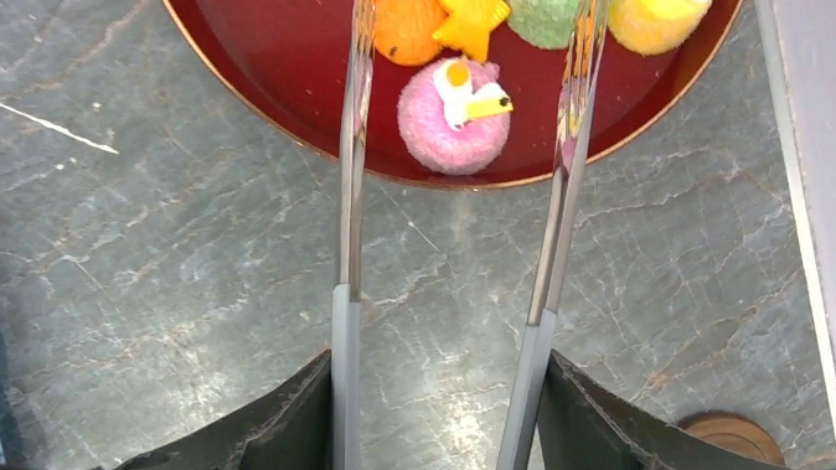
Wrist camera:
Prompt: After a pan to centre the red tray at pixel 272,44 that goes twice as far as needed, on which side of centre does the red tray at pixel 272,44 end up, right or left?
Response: right

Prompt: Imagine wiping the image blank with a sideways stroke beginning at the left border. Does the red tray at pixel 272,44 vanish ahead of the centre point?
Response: yes

